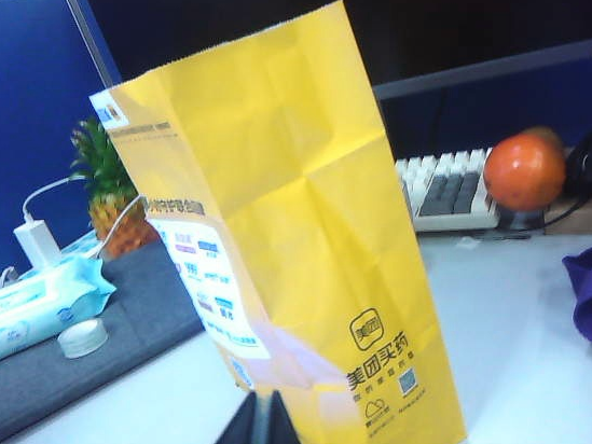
Depth of the orange ball seen at 524,170 from the viewer?
1) 762 millimeters 2) 474 millimeters
2) 474 millimeters
Depth of point 561,190 from the viewer?
1) 488 millimeters 2) 322 millimeters 3) 739 millimeters 4) 212 millimeters
1) 488 millimeters
Depth of point 63,291 from the viewer?
1) 608 millimeters 2) 380 millimeters
1) 608 millimeters
Depth of the wipes pack seen at 23,313 from the viewer?
1) 153 millimeters 2) 238 millimeters 3) 583 millimeters 4) 373 millimeters
3) 583 millimeters
